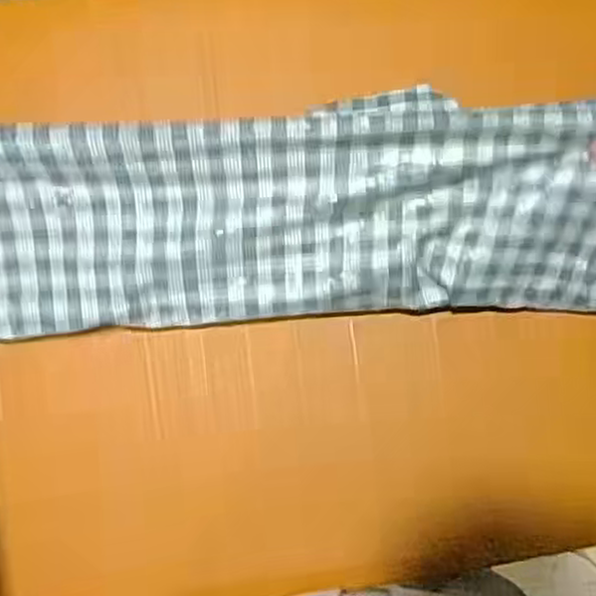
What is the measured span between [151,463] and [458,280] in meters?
0.271

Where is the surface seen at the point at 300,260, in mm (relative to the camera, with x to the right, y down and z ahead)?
(4, -26, 527)

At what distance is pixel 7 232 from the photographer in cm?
52.6

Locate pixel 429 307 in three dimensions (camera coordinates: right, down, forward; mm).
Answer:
(99, 8, 537)

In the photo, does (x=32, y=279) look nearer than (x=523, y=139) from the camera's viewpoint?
No

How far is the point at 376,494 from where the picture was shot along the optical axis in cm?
54.8

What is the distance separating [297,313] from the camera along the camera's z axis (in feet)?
1.777

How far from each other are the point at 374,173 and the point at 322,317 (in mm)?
124

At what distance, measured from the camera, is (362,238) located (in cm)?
52.2

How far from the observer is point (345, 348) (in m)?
0.562

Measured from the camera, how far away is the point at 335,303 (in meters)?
0.537

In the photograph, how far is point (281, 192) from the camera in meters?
0.507

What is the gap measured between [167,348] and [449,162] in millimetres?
251

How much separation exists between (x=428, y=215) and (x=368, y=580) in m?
0.279

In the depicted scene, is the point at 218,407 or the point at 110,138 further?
the point at 218,407

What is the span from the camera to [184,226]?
20.27 inches

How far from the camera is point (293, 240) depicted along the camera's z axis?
1.712ft

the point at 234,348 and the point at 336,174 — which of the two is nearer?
the point at 336,174

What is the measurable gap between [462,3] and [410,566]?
465mm

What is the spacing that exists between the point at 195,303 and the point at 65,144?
0.136 meters

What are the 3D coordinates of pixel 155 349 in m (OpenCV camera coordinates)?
(-0.106, 0.041, 0.565)
